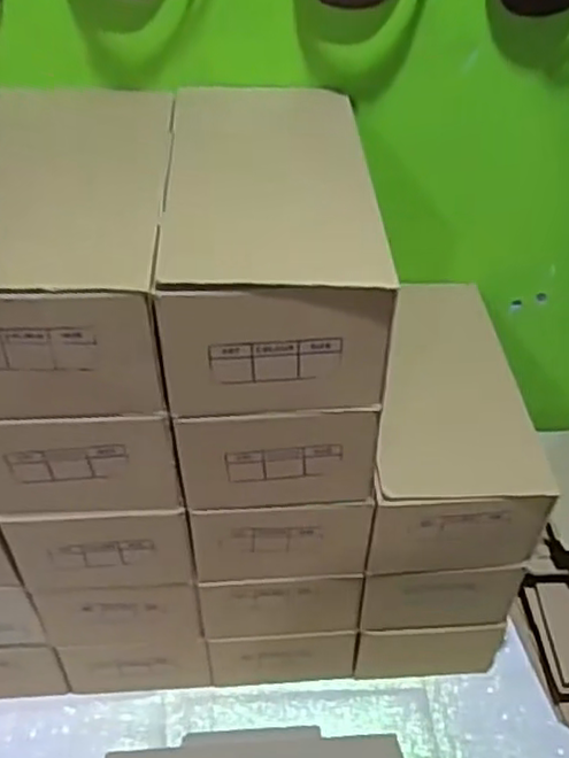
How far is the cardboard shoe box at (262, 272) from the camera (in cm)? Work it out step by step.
Edge pixels: (276, 88), (276, 412)
Real span ≈ 23.2 cm
Span in the image = 412 - 88 = 324 px
Focal length ≈ 750 px
Depth = focal length · real span / span in the image = 750 · 23.2 / 324 = 53.7 cm
